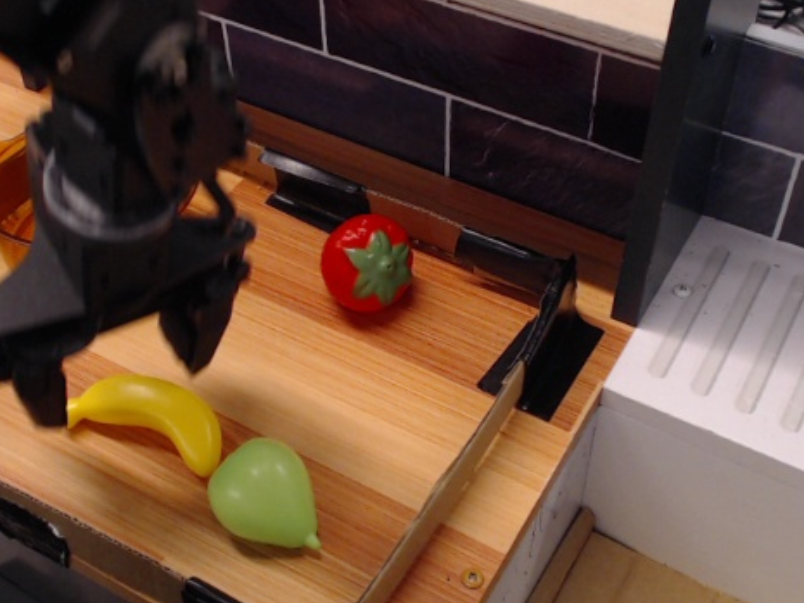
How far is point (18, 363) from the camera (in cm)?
33.5
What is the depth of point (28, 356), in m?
0.337
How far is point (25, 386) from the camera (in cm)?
34.2
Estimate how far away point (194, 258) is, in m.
0.356
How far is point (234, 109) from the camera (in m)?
0.301
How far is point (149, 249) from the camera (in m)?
0.328
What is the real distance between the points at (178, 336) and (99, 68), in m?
0.181
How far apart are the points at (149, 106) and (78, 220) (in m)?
0.058
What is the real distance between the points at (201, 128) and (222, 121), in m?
0.009
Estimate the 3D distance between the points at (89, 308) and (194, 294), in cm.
4.4
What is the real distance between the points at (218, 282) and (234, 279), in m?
0.006
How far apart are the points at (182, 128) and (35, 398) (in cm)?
11.8
